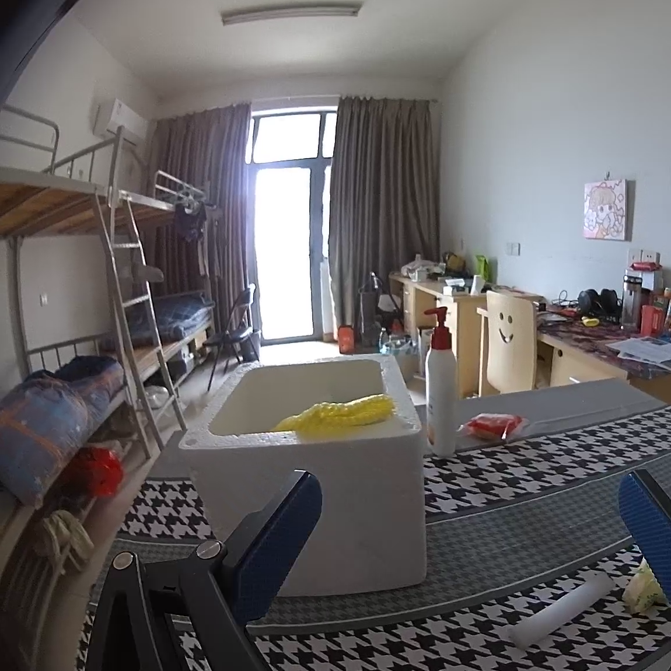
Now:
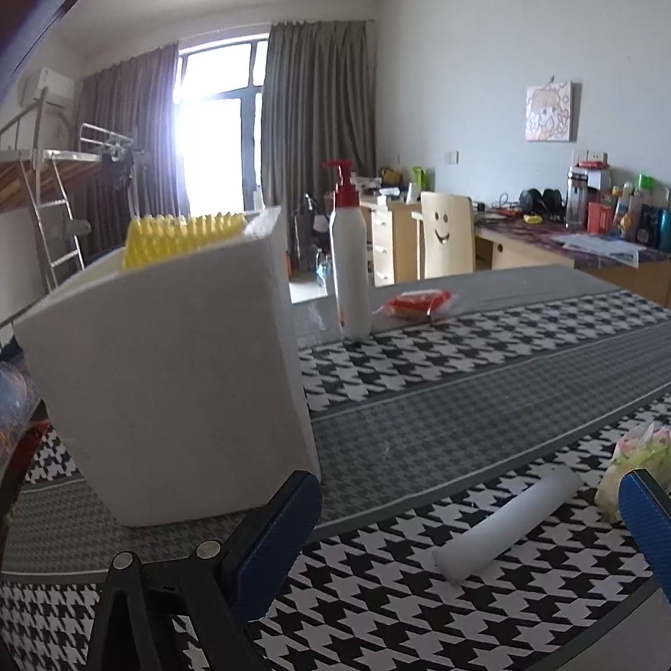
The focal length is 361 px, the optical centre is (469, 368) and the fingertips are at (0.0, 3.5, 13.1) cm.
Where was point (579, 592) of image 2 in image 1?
[603, 658]
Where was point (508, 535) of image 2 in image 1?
[559, 619]
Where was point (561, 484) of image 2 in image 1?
[599, 585]
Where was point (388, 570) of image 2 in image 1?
[476, 639]
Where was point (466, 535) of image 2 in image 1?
[531, 618]
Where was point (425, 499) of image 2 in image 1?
[502, 592]
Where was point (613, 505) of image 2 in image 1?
[634, 601]
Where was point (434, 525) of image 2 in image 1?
[509, 610]
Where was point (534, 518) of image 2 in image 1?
[578, 608]
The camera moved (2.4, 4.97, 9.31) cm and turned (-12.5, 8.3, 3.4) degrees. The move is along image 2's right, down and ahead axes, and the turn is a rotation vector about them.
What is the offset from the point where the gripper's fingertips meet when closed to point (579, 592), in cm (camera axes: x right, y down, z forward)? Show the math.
Same point in image 1: (603, 658)
Lens distortion: too large to triangulate
Depth ≈ 15.6 cm
Right of the camera ≈ 5.8 cm
Down from the camera ≈ 11.8 cm
From the fingertips = (right, down, depth) - fingertips = (5.8, 11.8, 15.6) - (0.0, 3.5, 13.1) = (5.8, 8.3, 2.5) cm
If I closed now, would that point be between the fingertips? no
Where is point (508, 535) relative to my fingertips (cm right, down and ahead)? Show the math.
Same point in image 1: (559, 619)
Lens distortion: too large to triangulate
Depth ≈ 18.1 cm
Right of the camera ≈ 2.1 cm
Down from the camera ≈ 9.1 cm
From the fingertips = (right, down, depth) - fingertips = (2.1, 9.1, 18.1) - (0.0, 3.5, 13.1) = (2.1, 5.6, 5.0) cm
If I closed now, would that point be between the fingertips? no
